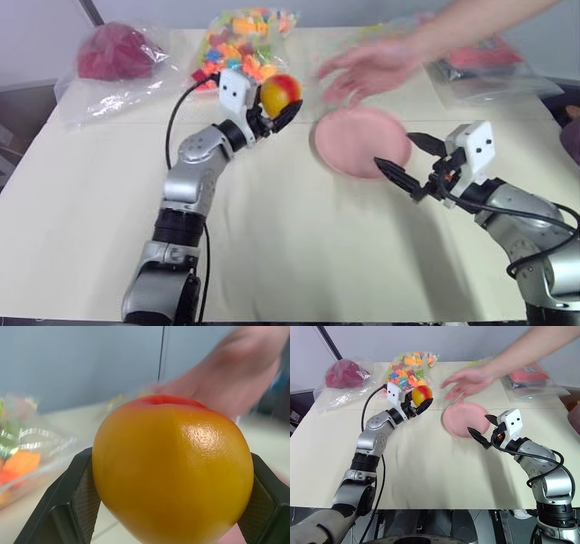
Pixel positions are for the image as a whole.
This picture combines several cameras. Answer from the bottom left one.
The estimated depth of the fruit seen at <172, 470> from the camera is 5.6 centimeters.
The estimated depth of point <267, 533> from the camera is 6.2 centimeters.
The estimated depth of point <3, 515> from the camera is 21.1 centimeters.
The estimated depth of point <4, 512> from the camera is 21.5 centimeters.
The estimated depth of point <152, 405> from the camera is 7.0 centimeters.
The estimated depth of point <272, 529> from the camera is 6.0 centimeters.
